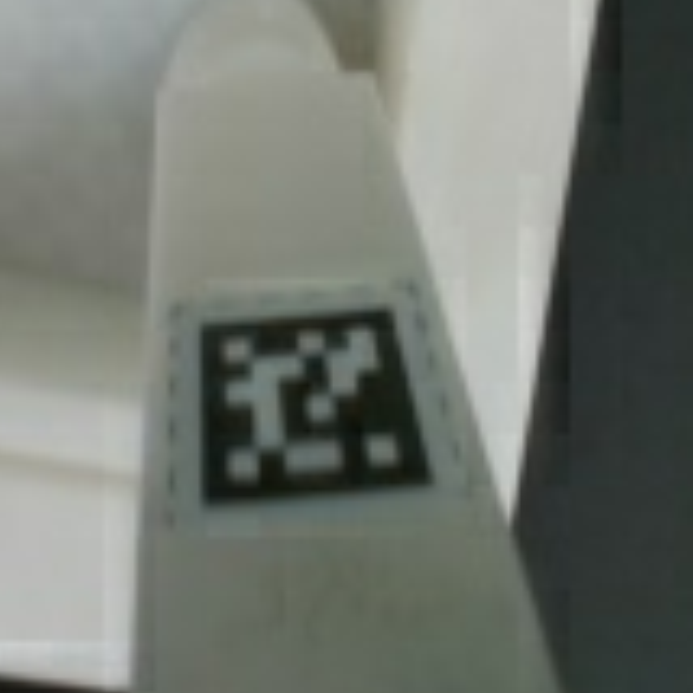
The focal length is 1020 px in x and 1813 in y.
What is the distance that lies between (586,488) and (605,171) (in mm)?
38

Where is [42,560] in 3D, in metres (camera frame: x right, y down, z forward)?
(-0.048, 0.019, 0.160)

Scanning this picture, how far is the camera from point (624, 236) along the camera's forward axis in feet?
0.652

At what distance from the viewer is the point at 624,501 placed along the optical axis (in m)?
0.213

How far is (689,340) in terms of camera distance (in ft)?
0.677

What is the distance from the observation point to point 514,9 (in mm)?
153

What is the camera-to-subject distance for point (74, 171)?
0.569 feet

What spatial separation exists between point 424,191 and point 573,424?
0.063 m

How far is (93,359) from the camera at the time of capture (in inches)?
6.47

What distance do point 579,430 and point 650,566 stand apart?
0.025 m

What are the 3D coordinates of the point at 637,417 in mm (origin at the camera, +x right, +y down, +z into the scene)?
(57, 8, 208)

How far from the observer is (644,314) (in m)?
0.203

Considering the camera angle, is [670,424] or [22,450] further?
[670,424]

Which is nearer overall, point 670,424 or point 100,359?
point 100,359

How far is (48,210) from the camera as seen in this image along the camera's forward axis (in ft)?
0.571

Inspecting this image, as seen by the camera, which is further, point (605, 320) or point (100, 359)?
point (605, 320)

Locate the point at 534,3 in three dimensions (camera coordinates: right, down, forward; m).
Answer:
(0.028, -0.029, 0.154)

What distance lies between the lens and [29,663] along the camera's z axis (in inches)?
6.45

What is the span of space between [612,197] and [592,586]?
0.156ft
